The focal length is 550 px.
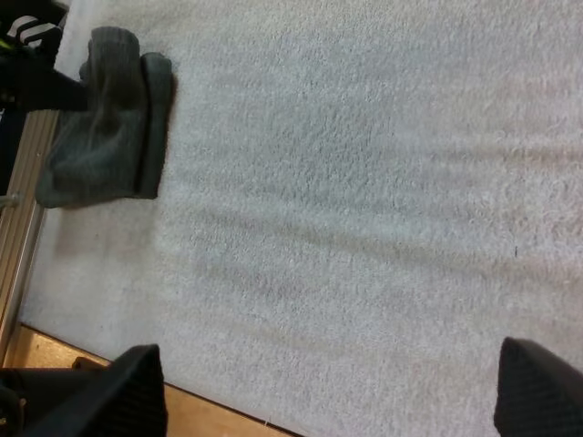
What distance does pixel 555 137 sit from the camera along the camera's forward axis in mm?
341

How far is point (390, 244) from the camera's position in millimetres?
394

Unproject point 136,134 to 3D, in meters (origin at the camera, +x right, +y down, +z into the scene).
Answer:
(-0.158, -0.091, 0.543)

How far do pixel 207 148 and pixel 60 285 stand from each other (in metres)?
0.250

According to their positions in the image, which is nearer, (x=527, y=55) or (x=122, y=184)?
(x=527, y=55)

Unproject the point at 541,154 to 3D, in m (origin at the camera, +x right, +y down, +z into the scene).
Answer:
(0.149, -0.045, 0.344)

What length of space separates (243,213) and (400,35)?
193 millimetres

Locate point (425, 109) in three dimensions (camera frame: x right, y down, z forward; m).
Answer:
(0.091, -0.084, 0.396)

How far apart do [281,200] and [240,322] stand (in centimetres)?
10.8

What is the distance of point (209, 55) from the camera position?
21.65 inches

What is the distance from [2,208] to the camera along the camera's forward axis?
2.332 feet

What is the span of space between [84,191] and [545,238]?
1.468 ft

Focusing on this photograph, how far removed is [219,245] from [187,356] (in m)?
0.102

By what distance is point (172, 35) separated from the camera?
23.28 inches

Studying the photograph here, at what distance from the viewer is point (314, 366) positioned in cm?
41.3

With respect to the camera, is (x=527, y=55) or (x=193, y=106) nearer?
(x=527, y=55)

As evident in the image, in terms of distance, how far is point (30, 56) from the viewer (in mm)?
471

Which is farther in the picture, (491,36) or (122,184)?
(122,184)

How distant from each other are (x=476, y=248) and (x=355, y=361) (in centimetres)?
11.6

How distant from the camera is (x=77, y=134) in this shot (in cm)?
59.7

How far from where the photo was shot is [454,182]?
0.374m
